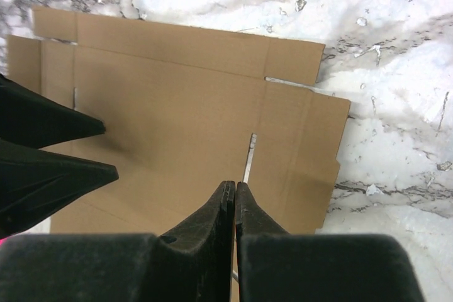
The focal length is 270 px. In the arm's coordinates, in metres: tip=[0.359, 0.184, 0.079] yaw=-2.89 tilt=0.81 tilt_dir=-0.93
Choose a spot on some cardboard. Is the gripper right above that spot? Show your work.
Cardboard: pixel (178, 126)
Spot straight below the gripper: (270, 166)
Error right in the picture ≈ -0.081 m
Error up in the picture ≈ 0.030 m
Picture right, in the arm's axes = (cos(yaw), sin(yaw)) = (cos(-2.89), sin(-2.89)) = (-0.969, -0.249)
Picture up, in the arm's axes = (-sin(yaw), cos(yaw)) = (0.249, -0.969)
Move = error right × picture right + error up × picture up = -0.081 × (-0.969, -0.249) + 0.030 × (0.249, -0.969) = (0.086, -0.009) m
Goal = tip + move = (0.359, 0.184) + (0.086, -0.009) = (0.445, 0.175) m
Distance to move = √(0.086² + (-0.009)²) = 0.086 m
Lined up (within 0.02 m)? 0.086 ≥ 0.02, so no
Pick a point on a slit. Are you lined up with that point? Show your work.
Slit: pixel (250, 157)
Spot straight below the gripper: (270, 166)
Error right in the picture ≈ -0.016 m
Error up in the picture ≈ 0.006 m
Picture right, in the arm's axes = (cos(yaw), sin(yaw)) = (cos(-2.89), sin(-2.89)) = (-0.969, -0.249)
Picture up, in the arm's axes = (-sin(yaw), cos(yaw)) = (0.249, -0.969)
Move = error right × picture right + error up × picture up = -0.016 × (-0.969, -0.249) + 0.006 × (0.249, -0.969) = (0.017, -0.002) m
Goal = tip + move = (0.359, 0.184) + (0.017, -0.002) = (0.376, 0.182) m
Distance to move = √(0.017² + (-0.002)²) = 0.017 m
Lined up (within 0.02 m)? 0.017 < 0.02, so yes
